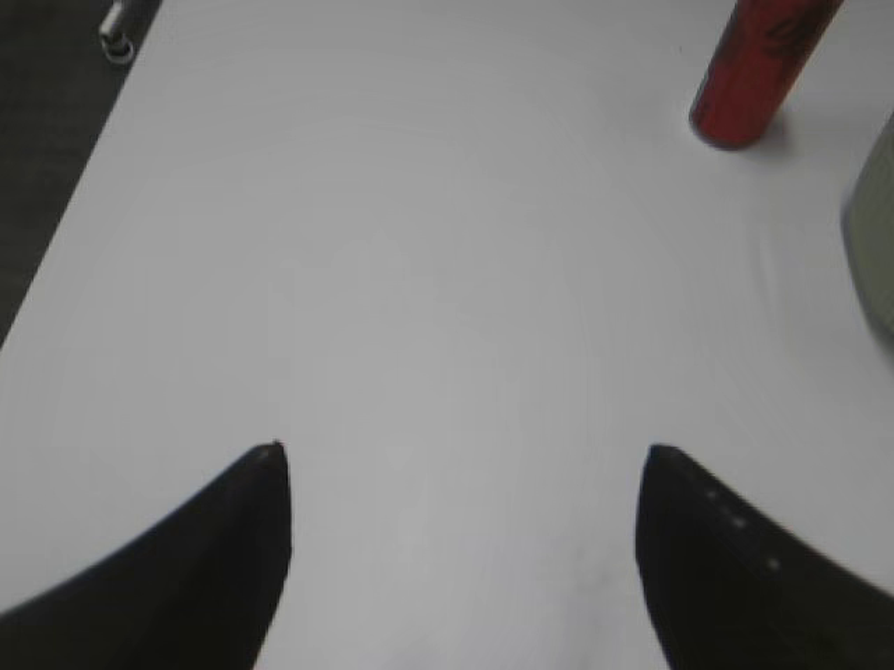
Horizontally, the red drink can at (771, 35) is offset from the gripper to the right.
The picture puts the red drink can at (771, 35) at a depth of 42.2 cm.
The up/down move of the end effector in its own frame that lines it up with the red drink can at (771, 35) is 8.5 cm up.
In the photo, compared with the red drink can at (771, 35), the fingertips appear lower.
